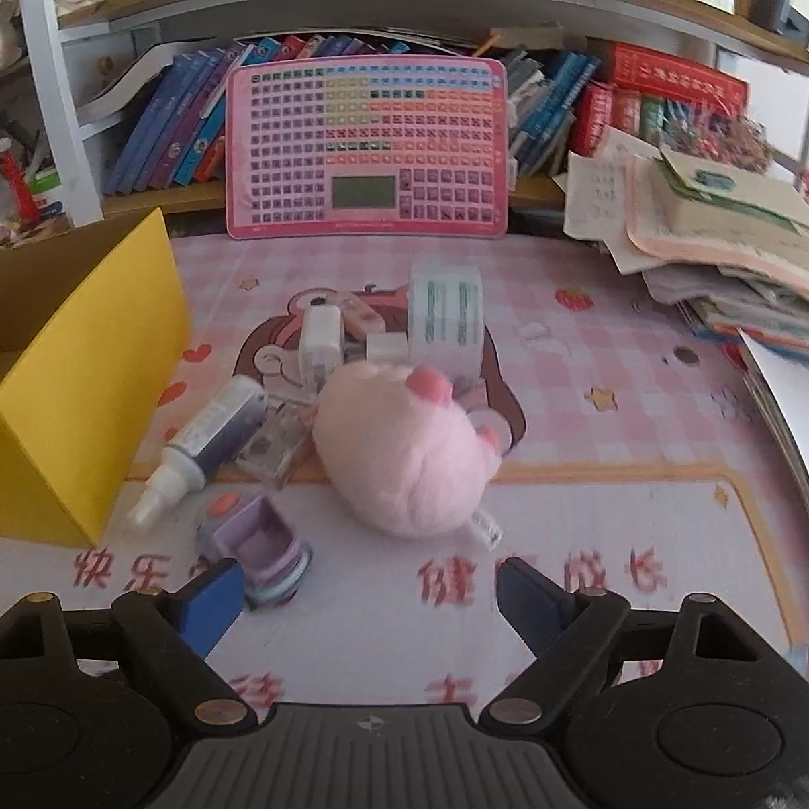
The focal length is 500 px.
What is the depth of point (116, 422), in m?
0.288
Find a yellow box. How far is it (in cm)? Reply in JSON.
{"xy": [1, 407], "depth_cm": 18.0}
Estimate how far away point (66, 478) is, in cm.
23.2
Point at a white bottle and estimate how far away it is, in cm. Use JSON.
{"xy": [210, 440], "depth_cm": 27.9}
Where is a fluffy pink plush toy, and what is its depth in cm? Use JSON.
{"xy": [401, 450], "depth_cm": 21.5}
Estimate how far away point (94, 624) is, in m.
0.080
